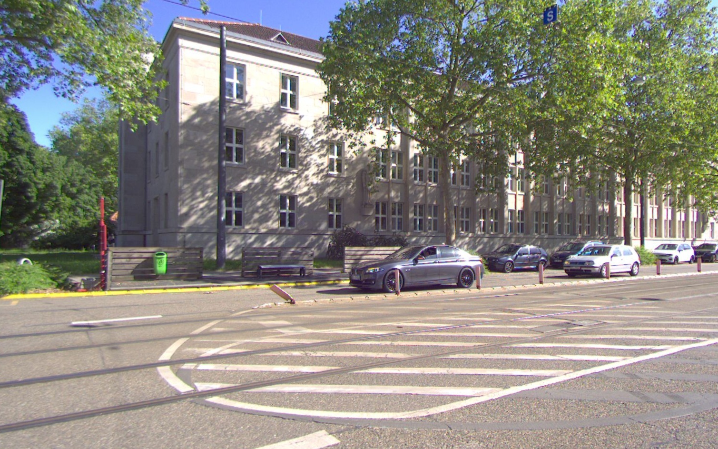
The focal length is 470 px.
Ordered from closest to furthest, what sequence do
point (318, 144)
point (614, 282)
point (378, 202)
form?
point (614, 282)
point (318, 144)
point (378, 202)

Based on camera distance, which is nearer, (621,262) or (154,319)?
(154,319)

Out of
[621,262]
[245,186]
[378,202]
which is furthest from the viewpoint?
[378,202]

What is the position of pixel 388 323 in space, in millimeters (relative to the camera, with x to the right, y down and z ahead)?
(538, 1738, 8542)

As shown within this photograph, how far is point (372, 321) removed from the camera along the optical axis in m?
8.69

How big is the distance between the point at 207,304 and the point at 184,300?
1640 millimetres

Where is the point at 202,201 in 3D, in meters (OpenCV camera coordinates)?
(-8.49, -1.21, 26.17)

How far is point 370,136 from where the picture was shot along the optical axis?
105 ft

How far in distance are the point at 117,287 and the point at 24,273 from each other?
2.49 m

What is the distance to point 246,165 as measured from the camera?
27483mm

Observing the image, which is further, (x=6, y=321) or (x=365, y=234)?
(x=365, y=234)

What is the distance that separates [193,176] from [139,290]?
12.1 metres

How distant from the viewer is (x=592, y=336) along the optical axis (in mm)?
7028

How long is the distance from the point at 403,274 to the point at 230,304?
18.1 ft

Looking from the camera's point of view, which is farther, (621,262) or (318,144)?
(318,144)

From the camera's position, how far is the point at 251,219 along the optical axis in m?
27.6

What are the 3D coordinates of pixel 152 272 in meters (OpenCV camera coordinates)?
(-7.14, 1.60, 16.65)

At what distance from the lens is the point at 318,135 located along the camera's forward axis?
29.9 meters

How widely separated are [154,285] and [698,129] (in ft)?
94.5

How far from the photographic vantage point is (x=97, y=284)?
1493 cm

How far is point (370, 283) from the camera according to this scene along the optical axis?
1441cm

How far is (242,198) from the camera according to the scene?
27308 mm

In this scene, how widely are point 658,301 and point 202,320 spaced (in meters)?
10.6
